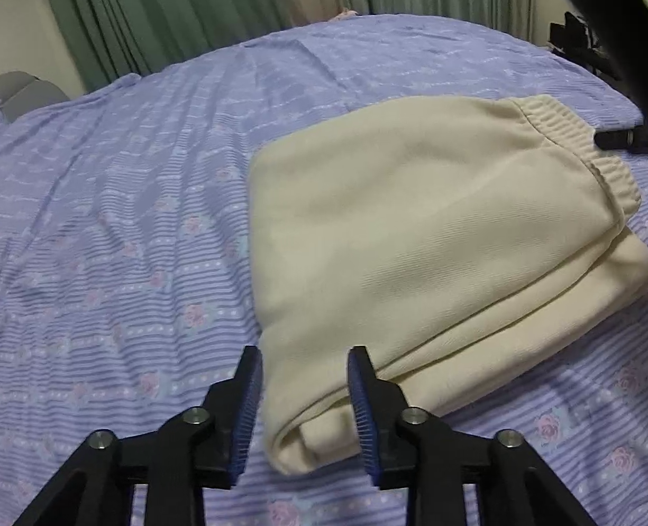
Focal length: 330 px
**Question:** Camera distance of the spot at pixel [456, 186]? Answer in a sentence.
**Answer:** I'd estimate 214 millimeters.

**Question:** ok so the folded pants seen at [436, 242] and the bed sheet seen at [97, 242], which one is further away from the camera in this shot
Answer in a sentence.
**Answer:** The bed sheet is farther.

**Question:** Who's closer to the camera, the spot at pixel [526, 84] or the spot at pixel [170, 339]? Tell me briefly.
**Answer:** Looks like the spot at pixel [170, 339].

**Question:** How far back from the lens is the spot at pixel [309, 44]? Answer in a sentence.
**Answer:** I'd say 655 millimeters.

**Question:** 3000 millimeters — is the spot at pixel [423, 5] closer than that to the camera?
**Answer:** Yes

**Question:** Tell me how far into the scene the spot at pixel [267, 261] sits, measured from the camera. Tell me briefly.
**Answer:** About 219 millimeters.

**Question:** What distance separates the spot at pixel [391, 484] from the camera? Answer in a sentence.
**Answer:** The camera is 64 millimeters from the spot at pixel [391, 484].

